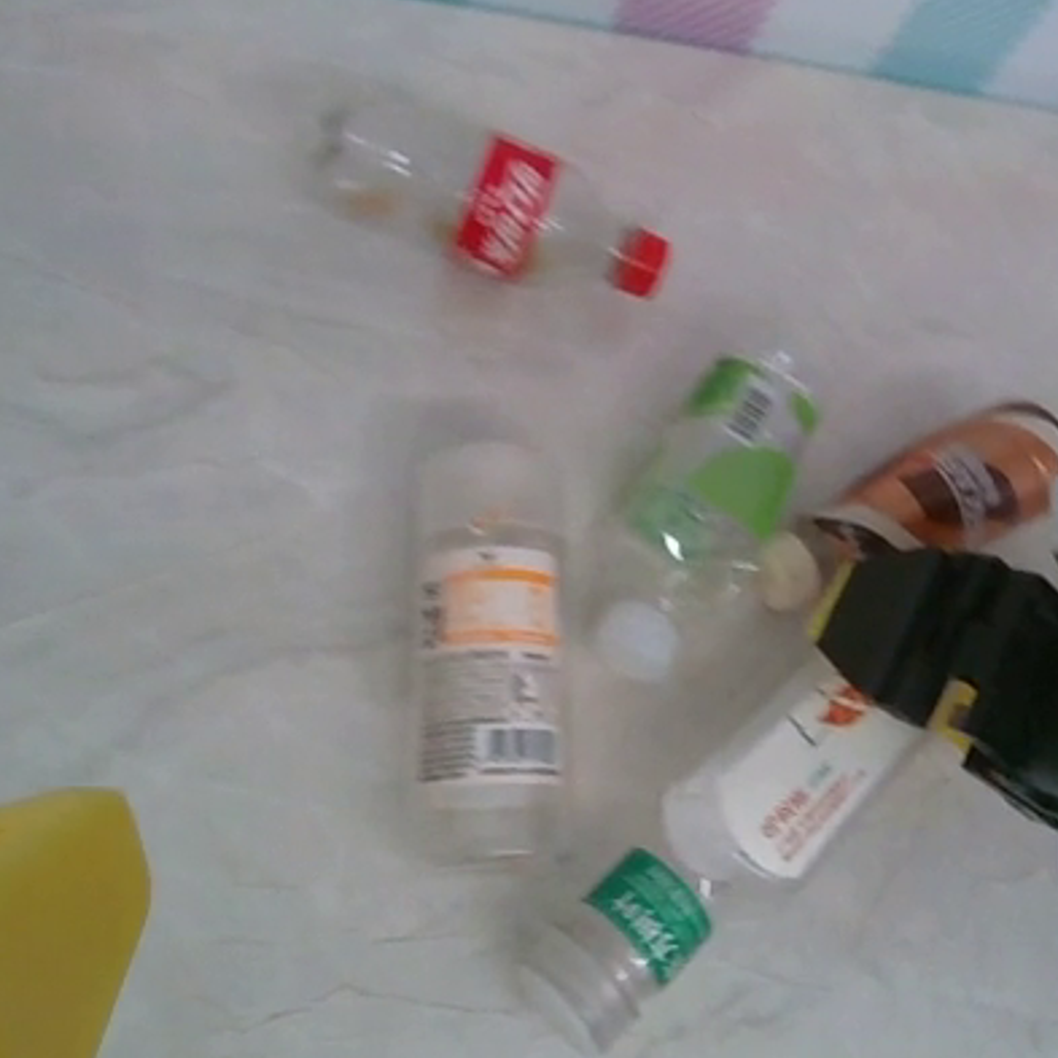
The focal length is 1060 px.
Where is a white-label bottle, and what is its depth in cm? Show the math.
Pixel: (491, 663)
Endpoints: (491, 442), (491, 857)
Apparent size = 857 - 442 = 415 px
True size ≈ 14.8 cm
Distance from the camera = focal length · true size / apparent size = 1060 · 14.8 / 415 = 37.8 cm
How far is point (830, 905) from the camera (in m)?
0.429
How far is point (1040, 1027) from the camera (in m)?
0.437
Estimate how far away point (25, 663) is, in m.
0.365
